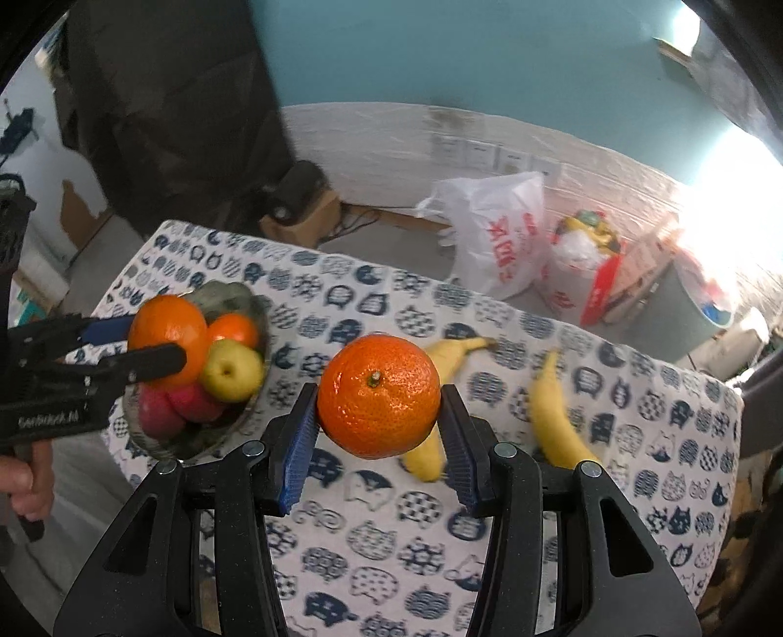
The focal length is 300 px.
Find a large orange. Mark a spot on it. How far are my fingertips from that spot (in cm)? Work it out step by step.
Where the fingertips would meet: pixel (381, 400), depth ≈ 12.9 cm
Large orange: pixel (379, 392), depth ≈ 9.3 cm
Ahead = object depth - fingertip depth = 9.3 - 12.9 = -3.6 cm
Right of the fingertips ≈ -0.1 cm
Down from the fingertips ≈ -1.3 cm
Straight-line distance = sqrt(ahead^2 + right^2 + down^2) = sqrt((-3.6)^2 + (-0.1)^2 + (-1.3)^2) = 3.8 cm
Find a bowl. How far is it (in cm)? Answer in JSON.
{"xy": [216, 299], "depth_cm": 40.3}
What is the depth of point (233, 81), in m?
0.57
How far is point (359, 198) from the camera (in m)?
0.97
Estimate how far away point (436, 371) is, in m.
0.11
